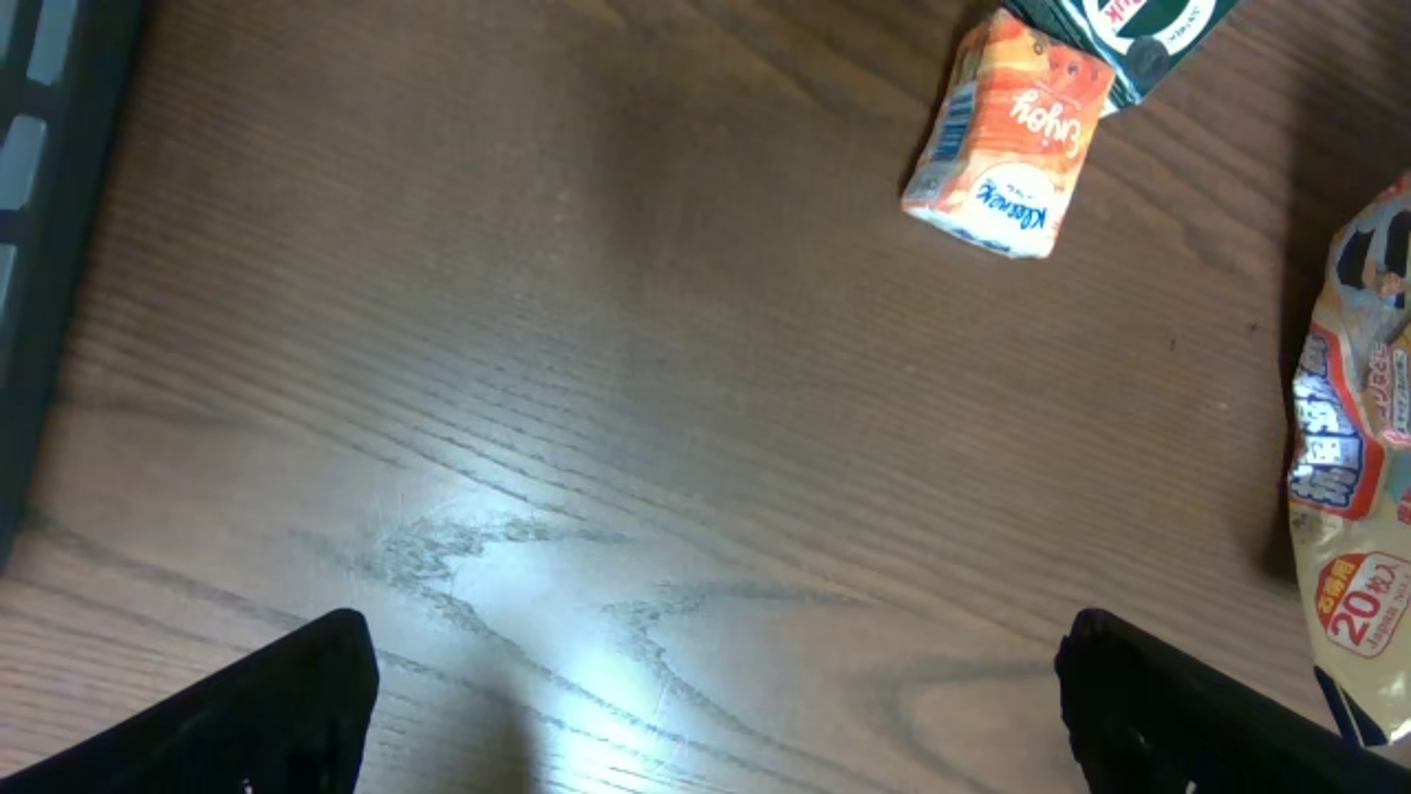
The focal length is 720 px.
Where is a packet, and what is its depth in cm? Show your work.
Position in the image: (993, 186)
Opposite edges: (941, 108), (1081, 161)
Apparent size = √((1081 - 941)² + (161 - 108)²) = 150 px
Actual size ≈ 5.3 cm
Distance from the camera = focal length × actual size / apparent size = 720 × 5.3 / 150 = 25.4 cm
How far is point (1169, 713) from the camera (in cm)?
7.3
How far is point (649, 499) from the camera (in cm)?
28.2
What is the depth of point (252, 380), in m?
0.253
